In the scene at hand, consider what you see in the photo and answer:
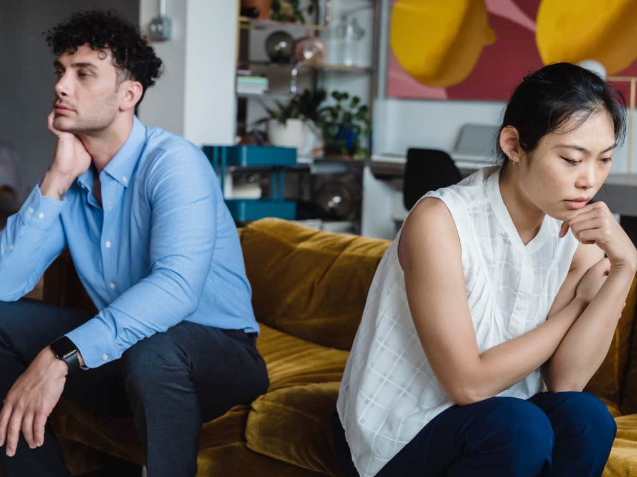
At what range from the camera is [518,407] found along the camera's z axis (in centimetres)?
129

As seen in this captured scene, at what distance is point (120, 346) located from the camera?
5.34 ft

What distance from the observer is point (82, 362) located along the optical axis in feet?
5.30

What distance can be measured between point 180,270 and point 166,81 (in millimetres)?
2895

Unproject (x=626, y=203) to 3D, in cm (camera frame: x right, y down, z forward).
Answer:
(126, -14, 358)

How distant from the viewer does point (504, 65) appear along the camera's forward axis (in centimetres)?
508

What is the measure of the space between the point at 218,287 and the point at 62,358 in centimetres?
39

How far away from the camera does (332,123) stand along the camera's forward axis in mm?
5457

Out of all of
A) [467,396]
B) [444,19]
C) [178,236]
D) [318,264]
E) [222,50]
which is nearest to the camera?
[467,396]

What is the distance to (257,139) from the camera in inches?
198

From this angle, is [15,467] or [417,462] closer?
[417,462]

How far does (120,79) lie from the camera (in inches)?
75.8

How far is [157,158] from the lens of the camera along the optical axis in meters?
1.82

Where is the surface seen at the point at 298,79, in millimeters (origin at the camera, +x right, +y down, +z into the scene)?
(-128, -1040, 5801)

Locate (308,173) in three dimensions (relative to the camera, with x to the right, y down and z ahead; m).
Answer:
(-0.06, -0.41, 5.60)

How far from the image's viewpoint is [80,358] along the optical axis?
1.61 m

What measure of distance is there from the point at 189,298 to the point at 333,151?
3786 mm

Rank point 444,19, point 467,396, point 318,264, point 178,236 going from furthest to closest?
point 444,19 → point 318,264 → point 178,236 → point 467,396

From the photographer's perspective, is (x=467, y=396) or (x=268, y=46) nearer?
(x=467, y=396)

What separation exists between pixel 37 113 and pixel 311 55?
3.55 metres

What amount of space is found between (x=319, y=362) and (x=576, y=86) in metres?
1.01

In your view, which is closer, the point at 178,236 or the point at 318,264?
the point at 178,236

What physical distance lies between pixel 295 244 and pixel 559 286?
1060 mm
